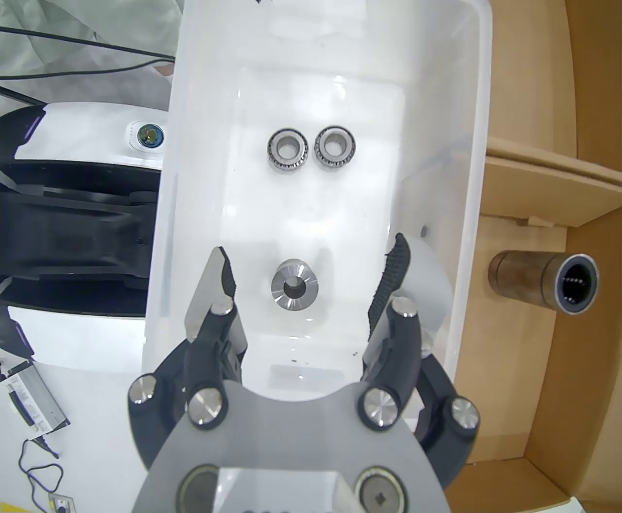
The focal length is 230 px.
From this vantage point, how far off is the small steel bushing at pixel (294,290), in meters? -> 0.185
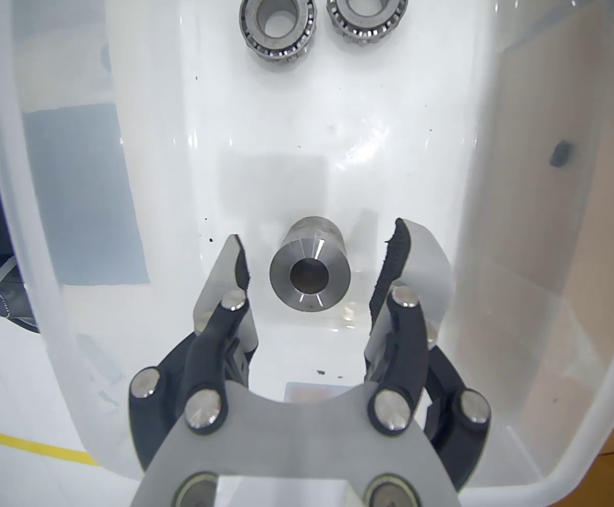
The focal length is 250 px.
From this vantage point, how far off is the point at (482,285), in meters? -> 0.142
